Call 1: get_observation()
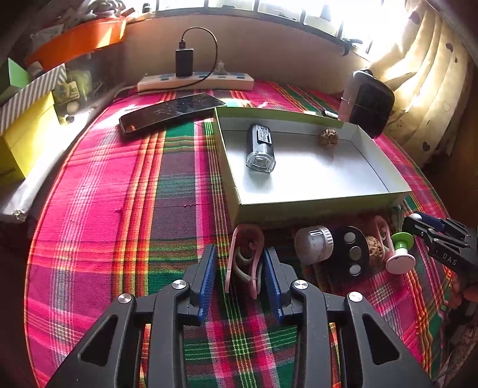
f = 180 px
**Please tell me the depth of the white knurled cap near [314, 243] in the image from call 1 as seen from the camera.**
115mm.

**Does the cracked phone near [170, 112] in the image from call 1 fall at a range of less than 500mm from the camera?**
Yes.

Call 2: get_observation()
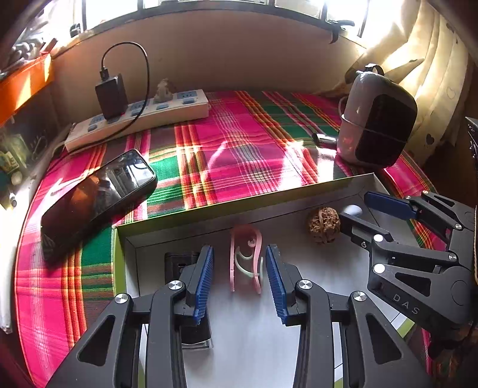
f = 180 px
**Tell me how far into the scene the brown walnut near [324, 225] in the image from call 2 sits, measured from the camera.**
129mm.

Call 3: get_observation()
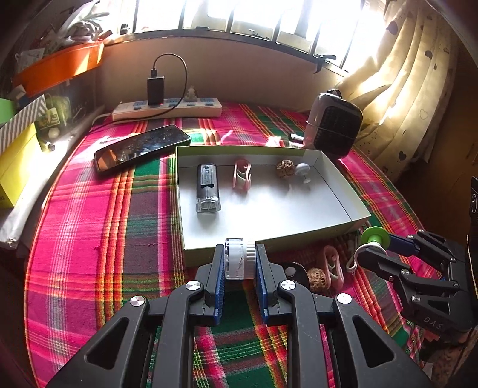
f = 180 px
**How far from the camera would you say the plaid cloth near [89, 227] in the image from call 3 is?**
157mm.

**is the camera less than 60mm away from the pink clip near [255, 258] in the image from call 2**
No.

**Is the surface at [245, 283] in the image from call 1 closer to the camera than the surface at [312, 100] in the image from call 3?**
Yes.

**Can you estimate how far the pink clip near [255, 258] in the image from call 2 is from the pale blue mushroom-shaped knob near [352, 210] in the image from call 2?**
98mm.

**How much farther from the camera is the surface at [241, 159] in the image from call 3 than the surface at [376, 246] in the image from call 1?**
141mm.

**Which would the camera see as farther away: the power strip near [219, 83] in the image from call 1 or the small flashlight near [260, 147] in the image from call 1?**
The power strip.

